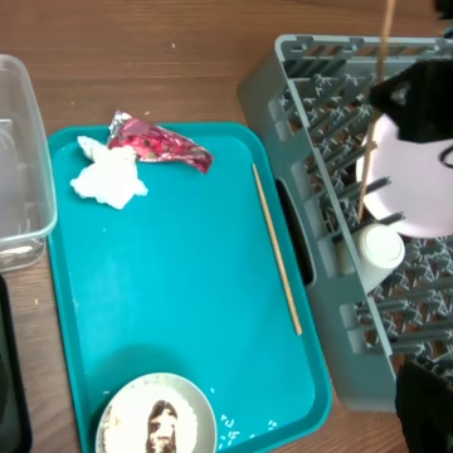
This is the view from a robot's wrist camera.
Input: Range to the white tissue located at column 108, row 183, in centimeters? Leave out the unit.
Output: 47.0
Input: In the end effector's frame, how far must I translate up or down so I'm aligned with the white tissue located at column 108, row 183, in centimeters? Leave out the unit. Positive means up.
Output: -8.9
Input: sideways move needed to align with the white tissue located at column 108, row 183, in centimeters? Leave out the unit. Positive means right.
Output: -10.9
